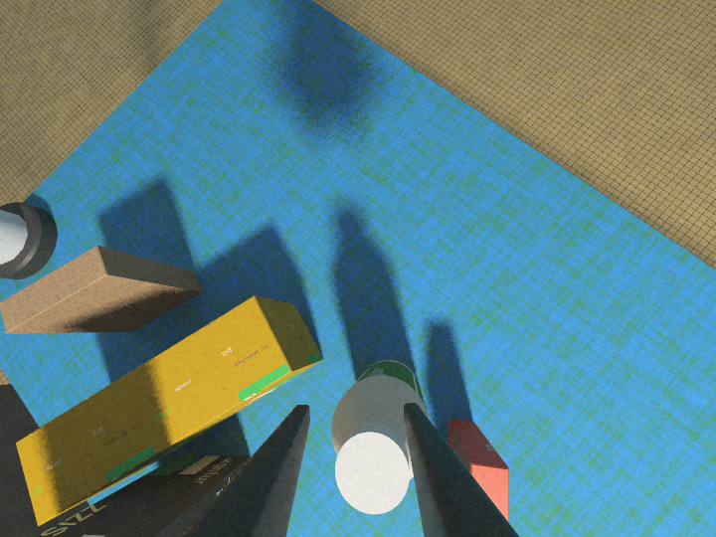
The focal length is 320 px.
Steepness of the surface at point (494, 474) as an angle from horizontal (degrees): 0
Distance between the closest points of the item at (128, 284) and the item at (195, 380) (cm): 6.4
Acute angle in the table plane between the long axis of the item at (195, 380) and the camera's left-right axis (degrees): 31
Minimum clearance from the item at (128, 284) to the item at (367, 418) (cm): 18.9
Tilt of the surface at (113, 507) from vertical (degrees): 0
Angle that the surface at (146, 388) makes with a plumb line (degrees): 90
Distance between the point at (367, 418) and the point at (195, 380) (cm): 14.1
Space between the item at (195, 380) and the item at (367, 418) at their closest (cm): 4.0
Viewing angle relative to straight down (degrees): 13
